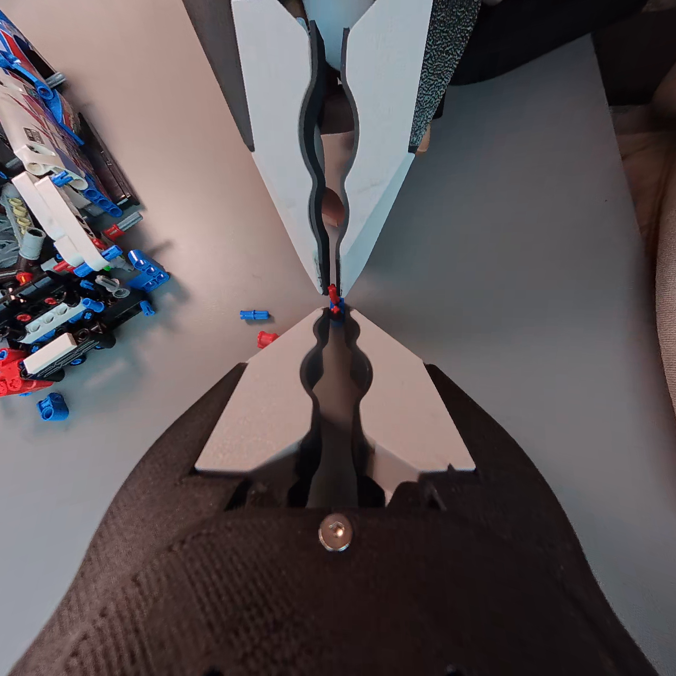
Quick one: depth of the surface at (500,45)? Measure in metres. Digits only.
0.175
which is nearer, the surface at (448,306) or the surface at (284,436)
surface at (284,436)
Find the depth of the surface at (405,262). Measure in metres. Digits only.
0.161
Out of the surface at (464,327) and the surface at (404,81), which is closer in?
surface at (404,81)
Say the depth of the surface at (394,262). Measure in metres. Digits only.
0.162
Using depth, how far is the surface at (394,262) from the surface at (284,436)? Measure in metres. Digits only.
0.122
What's the straight distance from the surface at (500,45) over to the surface at (464,327)? Measure in metres. Digits only.
0.181
